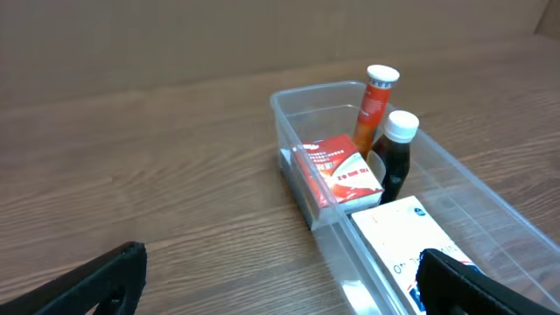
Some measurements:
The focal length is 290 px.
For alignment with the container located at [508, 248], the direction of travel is right.
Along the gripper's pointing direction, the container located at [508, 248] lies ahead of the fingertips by 10.8 centimeters.
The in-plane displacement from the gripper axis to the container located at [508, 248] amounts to 19.1 centimeters right and 9.9 centimeters down.
